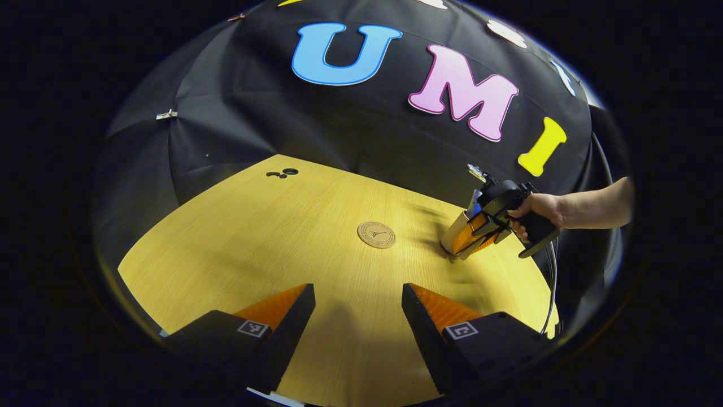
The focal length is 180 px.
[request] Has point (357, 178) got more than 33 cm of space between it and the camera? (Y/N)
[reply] Y.
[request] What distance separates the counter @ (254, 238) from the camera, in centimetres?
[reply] Approx. 27.5 cm.
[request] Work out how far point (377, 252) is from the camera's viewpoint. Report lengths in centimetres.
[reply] Approx. 33.6 cm.
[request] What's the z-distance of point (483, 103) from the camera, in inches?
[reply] Approx. 15.5 in.
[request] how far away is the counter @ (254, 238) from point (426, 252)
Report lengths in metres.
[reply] Approx. 0.350 m.
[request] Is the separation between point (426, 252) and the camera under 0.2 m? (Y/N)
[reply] N.
